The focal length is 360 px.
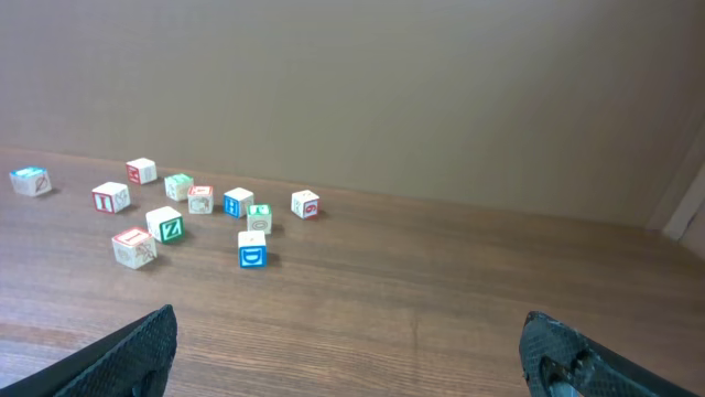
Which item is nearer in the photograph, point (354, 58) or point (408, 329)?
point (408, 329)

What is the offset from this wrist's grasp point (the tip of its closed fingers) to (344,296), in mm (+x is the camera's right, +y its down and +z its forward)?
(-5, 69, 282)

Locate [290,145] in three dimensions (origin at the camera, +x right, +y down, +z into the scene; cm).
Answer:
(-10.0, -8.8, 60.5)

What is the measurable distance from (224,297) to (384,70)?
39.2 cm

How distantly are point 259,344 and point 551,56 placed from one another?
21.49 inches

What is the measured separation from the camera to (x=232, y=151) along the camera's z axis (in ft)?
2.024

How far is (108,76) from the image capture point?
572mm

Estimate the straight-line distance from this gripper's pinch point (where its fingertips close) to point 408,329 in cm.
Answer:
27.0

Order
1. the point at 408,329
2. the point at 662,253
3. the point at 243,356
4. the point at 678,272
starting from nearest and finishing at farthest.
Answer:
the point at 243,356 < the point at 408,329 < the point at 678,272 < the point at 662,253

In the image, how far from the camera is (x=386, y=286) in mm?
398

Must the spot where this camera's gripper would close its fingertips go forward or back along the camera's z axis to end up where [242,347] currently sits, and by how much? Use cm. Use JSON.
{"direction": "forward", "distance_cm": 21.0}

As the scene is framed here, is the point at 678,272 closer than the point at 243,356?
No

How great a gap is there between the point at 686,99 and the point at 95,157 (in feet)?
3.195

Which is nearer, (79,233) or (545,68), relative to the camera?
(79,233)

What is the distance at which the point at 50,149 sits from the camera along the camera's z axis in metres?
0.637

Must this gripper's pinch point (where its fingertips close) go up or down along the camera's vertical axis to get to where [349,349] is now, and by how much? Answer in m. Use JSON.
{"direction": "down", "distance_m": 0.099}

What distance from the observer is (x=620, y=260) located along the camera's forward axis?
496 mm

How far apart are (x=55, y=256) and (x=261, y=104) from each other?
0.339 meters

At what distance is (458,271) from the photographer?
435mm

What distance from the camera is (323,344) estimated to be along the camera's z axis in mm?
316

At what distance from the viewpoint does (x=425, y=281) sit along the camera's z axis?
411 millimetres

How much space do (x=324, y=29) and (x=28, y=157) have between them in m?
0.554

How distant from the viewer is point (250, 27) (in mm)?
529

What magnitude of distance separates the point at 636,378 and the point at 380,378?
0.259 meters

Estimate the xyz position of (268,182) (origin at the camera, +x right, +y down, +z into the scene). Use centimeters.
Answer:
(-14.0, -2.5, 61.8)

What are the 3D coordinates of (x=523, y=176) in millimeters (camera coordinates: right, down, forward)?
(296, -34, 603)

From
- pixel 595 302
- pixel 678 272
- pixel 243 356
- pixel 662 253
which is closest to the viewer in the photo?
pixel 243 356
